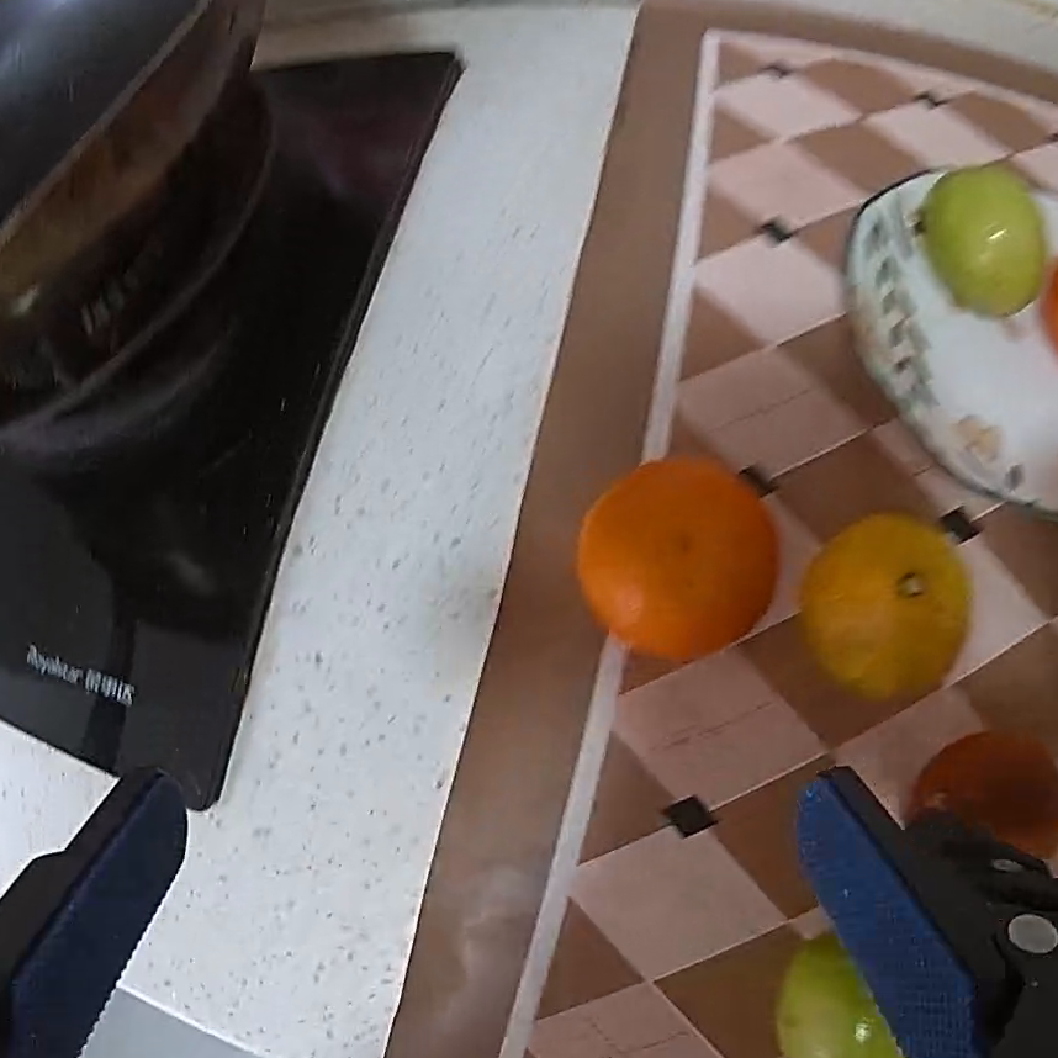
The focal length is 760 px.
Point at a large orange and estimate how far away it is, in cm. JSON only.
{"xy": [676, 546], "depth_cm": 21.6}
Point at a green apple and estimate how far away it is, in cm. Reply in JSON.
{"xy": [977, 218], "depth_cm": 22.0}
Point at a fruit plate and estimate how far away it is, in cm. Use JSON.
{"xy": [998, 407], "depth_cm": 24.5}
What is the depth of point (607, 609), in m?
0.23
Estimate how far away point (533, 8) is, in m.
0.37
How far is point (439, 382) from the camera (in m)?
0.30
